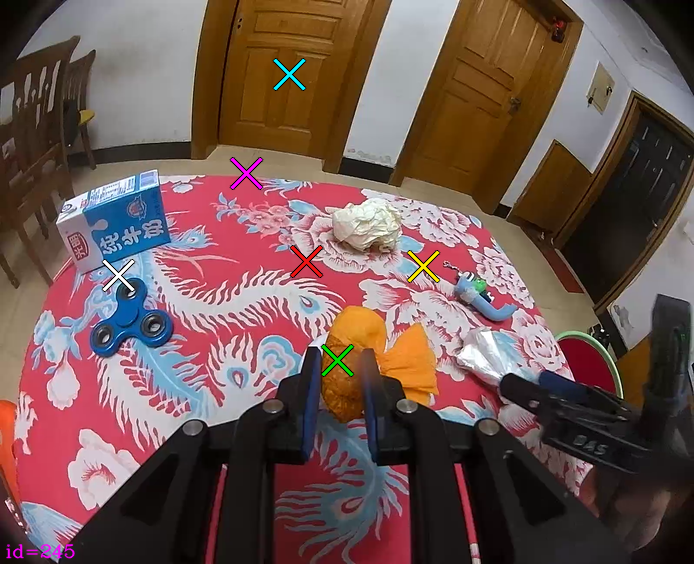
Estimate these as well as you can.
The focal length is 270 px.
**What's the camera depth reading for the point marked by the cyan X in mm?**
~1265mm

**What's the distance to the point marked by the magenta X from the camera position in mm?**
~1382mm

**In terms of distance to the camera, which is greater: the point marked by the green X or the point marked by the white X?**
The point marked by the white X

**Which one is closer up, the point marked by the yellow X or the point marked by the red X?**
The point marked by the red X

